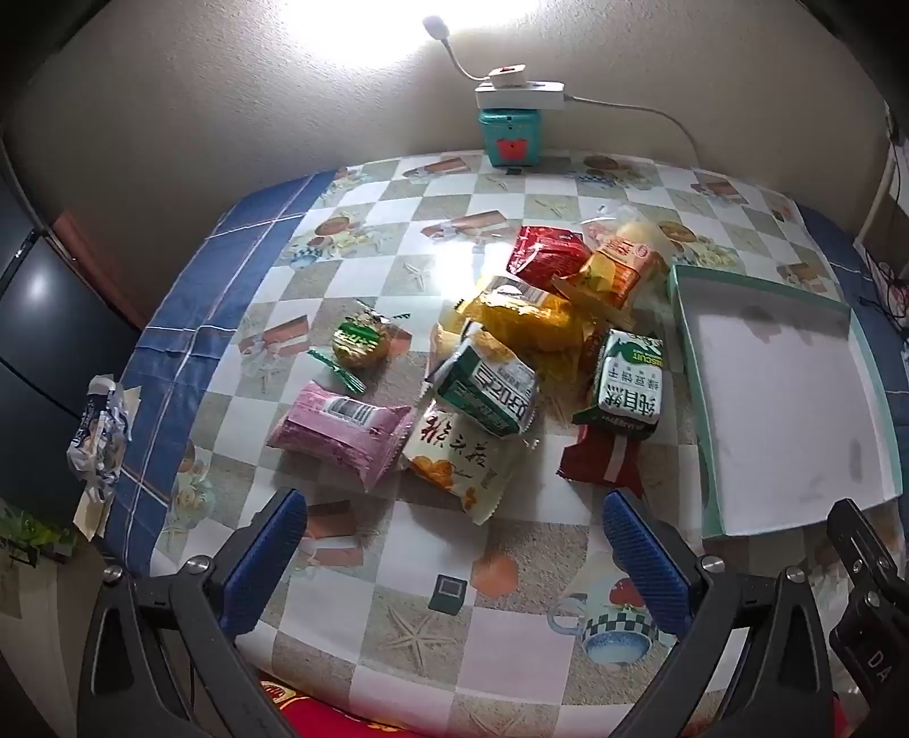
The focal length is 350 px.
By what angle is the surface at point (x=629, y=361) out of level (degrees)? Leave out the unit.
6
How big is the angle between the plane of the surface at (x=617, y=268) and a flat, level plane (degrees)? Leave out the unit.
4
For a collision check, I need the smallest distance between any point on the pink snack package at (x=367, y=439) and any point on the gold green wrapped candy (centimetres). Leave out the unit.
3
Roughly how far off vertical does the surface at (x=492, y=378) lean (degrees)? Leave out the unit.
47
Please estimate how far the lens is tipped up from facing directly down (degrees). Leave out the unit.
33
